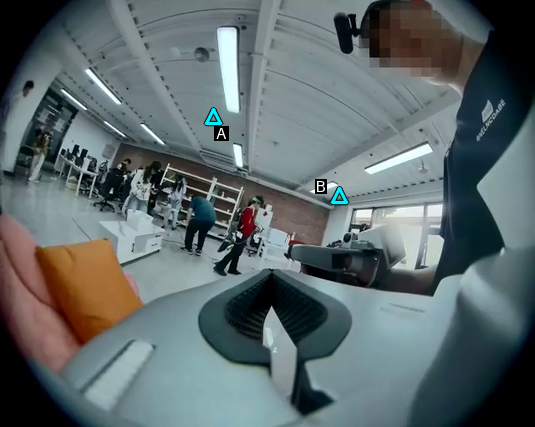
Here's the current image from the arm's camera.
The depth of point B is 14.3 ft.
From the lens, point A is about 7.2 ft away.
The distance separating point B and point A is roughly 15.2 ft.
